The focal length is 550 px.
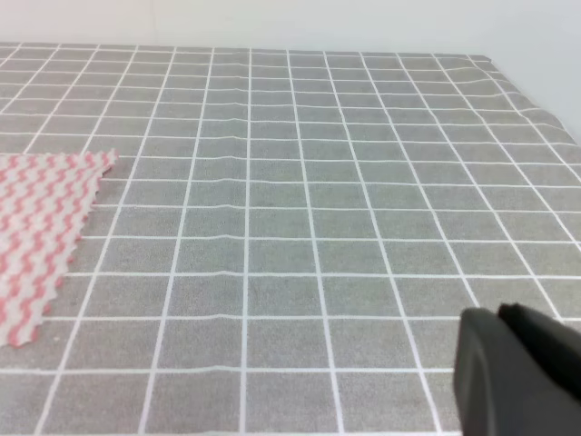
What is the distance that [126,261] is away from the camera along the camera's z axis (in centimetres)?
34.6

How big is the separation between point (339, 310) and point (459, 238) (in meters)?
0.119

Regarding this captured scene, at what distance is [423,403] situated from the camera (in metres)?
0.275

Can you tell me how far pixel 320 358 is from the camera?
29.4 cm

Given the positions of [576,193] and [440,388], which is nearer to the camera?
[440,388]

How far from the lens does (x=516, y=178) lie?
46.2cm

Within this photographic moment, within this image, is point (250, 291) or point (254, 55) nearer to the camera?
point (250, 291)

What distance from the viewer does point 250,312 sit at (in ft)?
1.040

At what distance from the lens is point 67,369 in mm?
278

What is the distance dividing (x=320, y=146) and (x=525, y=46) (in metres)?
0.353

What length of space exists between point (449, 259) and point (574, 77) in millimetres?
424

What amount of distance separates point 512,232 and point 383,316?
14.0 cm

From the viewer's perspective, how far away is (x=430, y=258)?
0.369 m

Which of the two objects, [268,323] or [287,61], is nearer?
[268,323]

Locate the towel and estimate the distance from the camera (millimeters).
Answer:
(36, 236), 360 millimeters

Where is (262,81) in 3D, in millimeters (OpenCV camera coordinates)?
(-19, -164, 596)

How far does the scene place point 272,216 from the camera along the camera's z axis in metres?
0.396

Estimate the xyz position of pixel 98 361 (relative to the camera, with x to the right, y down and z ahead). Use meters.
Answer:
(-0.093, 0.065, 0.283)
